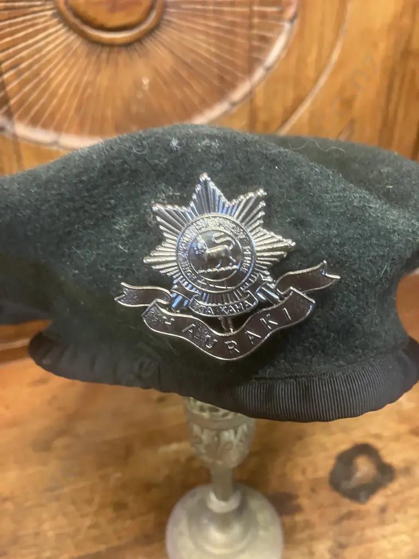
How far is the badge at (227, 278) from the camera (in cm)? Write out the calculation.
Opposite edges: (154, 206), (268, 338)
Actual span ≈ 4.3 cm
Span in the image = √((268 - 154)² + (338 - 206)²) = 174 px
Focal length ≈ 450 px
Distance from the camera = focal length · actual span / span in the image = 450 · 4.3 / 174 = 11.1 cm
